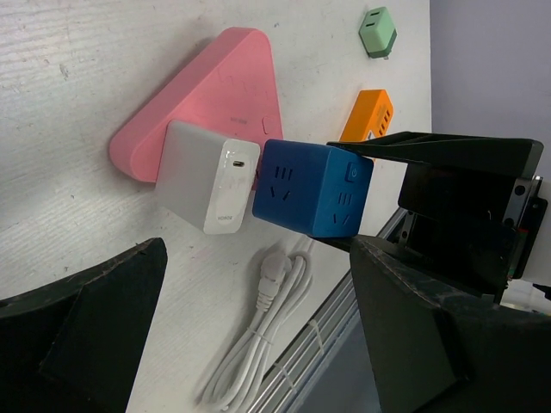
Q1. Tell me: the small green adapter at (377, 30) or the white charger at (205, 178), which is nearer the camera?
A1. white charger

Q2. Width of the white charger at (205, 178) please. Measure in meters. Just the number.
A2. 0.06

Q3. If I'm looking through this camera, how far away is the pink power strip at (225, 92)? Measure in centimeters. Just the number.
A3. 23

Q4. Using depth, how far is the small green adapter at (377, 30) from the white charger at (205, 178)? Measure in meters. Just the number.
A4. 0.34

